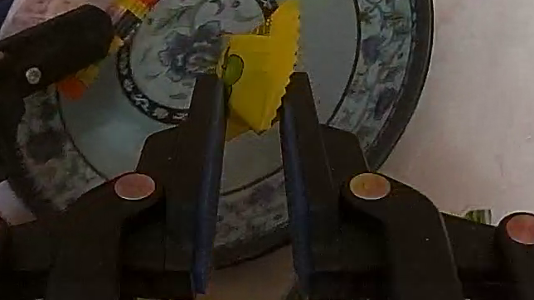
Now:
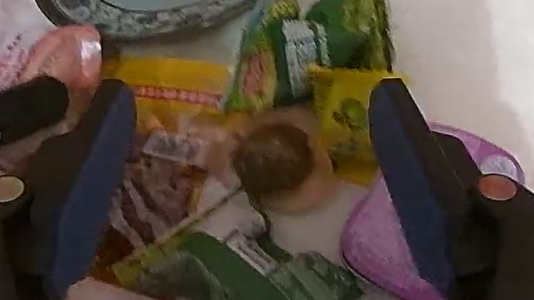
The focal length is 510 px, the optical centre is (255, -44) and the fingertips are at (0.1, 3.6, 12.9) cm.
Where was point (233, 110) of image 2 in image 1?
out of view
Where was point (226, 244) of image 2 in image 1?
out of view
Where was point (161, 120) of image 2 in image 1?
out of view
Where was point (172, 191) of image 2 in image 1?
out of view
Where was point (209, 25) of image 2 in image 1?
[227, 258]
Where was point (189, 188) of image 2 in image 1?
out of view
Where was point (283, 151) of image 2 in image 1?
out of view
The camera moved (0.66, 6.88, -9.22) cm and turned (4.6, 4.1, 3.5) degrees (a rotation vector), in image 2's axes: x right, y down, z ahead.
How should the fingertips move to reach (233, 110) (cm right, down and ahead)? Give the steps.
In image 1: out of view, so can't triangulate
Depth ≈ 17.5 cm
Right of the camera ≈ -0.8 cm
Down from the camera ≈ 5.5 cm
Offset = (right, down, depth) - fingertips = (-0.8, 5.5, 17.5) - (0.1, 3.6, 12.9) = (-0.9, 1.9, 4.6) cm
If I closed now, would that point be between the fingertips? no
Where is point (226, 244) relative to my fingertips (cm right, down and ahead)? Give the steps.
In image 1: out of view, so can't triangulate
Depth ≈ 13.1 cm
Right of the camera ≈ -0.9 cm
Down from the camera ≈ 8.4 cm
Offset = (right, down, depth) - fingertips = (-0.9, 8.4, 13.1) - (0.1, 3.6, 12.9) = (-1.0, 4.8, 0.2) cm
If I closed now, would that point be between the fingertips? no
